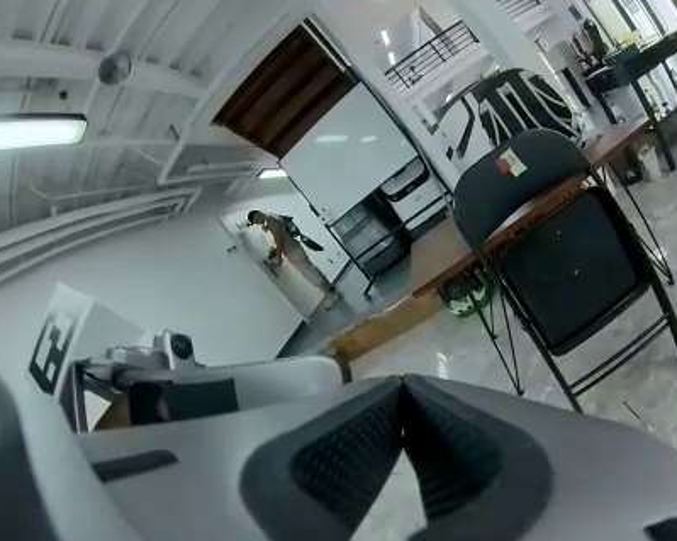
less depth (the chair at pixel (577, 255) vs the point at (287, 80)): chair at pixel (577, 255)
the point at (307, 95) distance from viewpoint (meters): 2.52
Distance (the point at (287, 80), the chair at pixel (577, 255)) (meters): 2.94
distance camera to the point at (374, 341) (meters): 2.35
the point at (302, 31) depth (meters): 1.84
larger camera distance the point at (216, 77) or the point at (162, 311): point at (162, 311)
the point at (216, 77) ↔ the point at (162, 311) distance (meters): 2.36
